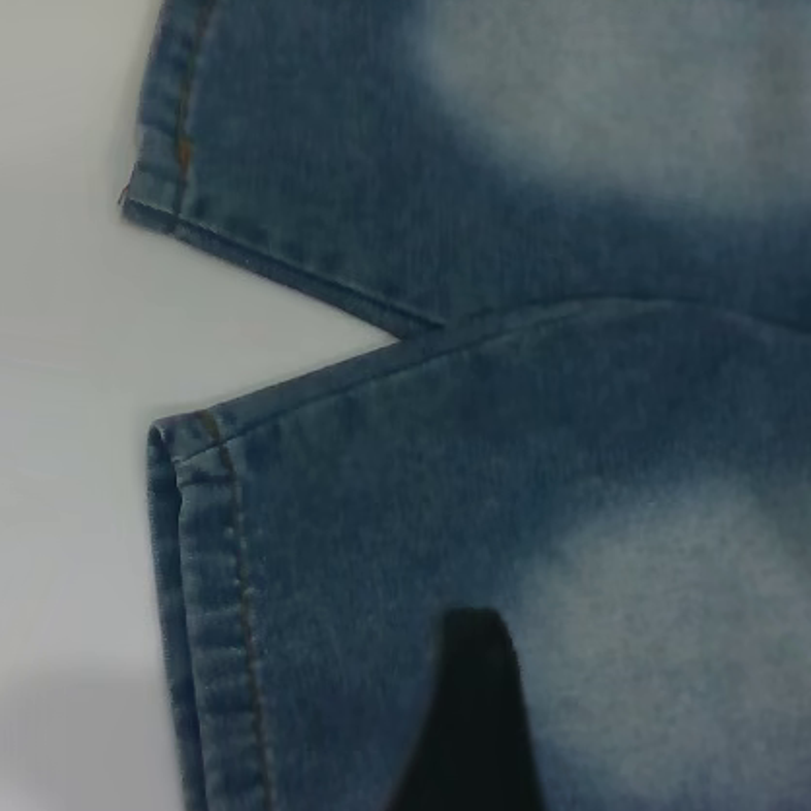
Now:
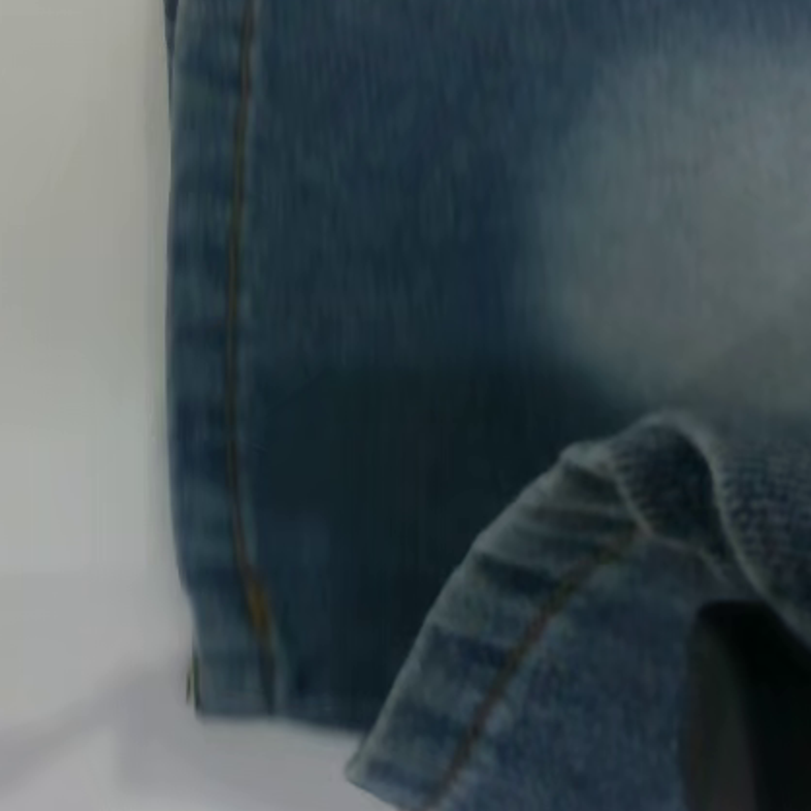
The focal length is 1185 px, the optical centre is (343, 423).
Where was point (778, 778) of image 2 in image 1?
on the gripper
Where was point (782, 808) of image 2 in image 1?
on the gripper
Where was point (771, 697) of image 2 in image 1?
on the gripper
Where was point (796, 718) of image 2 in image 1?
on the gripper
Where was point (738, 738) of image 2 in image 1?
on the gripper
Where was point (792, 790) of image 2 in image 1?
on the gripper
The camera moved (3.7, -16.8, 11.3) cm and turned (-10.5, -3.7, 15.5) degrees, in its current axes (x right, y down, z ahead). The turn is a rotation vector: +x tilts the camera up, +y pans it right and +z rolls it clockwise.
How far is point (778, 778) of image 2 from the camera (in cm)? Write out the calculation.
Match in image 1: it moves with the camera, so can't triangulate
Depth by eye ≈ 9.3 cm
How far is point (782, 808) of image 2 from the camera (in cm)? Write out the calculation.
Match in image 1: it moves with the camera, so can't triangulate
Depth by eye ≈ 8.9 cm
